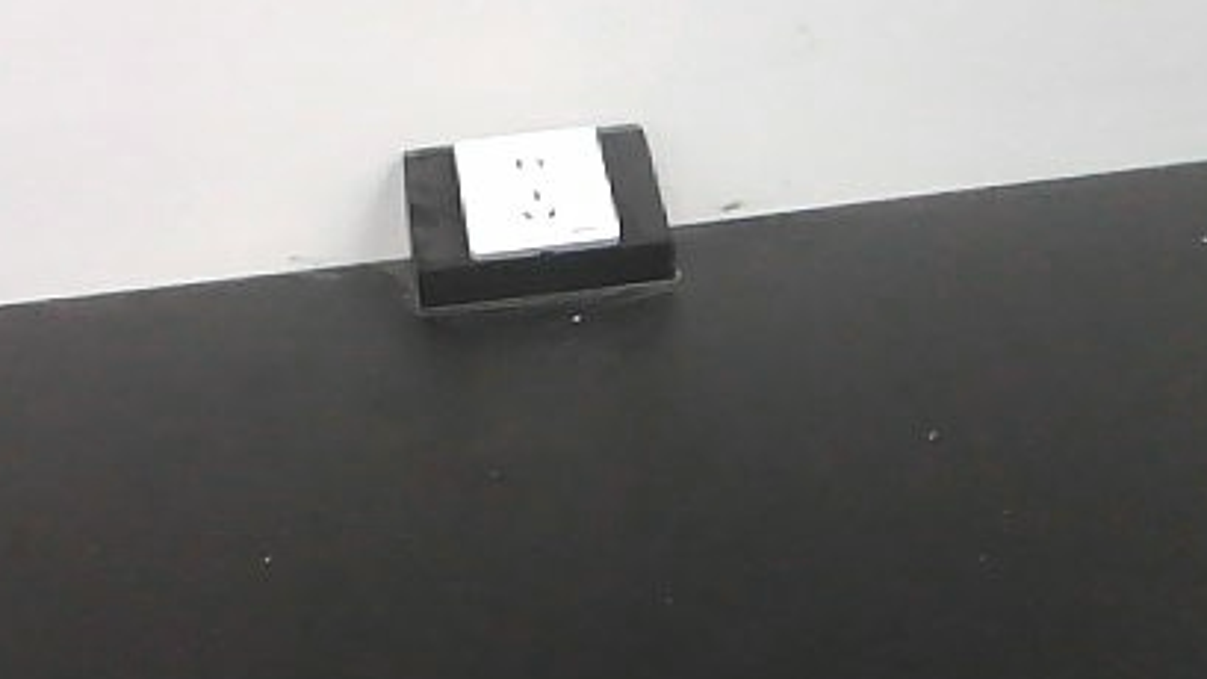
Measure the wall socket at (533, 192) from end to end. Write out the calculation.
Real span ≈ 8.6 cm
Opposite edges: (460, 202), (609, 183)
Span in pixels = √((609 - 460)² + (202 - 183)²) = 150 px
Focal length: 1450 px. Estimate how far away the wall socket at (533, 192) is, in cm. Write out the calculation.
Depth = focal length · real span / span in pixels = 1450 · 8.6 / 150 = 83.1 cm
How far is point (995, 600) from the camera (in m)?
0.519
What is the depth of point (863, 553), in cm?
55.5
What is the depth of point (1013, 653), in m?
0.491
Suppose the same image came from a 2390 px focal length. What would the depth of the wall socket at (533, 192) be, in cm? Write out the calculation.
Depth = focal length · real span / span in pixels = 2390 · 8.6 / 150 = 137.0 cm
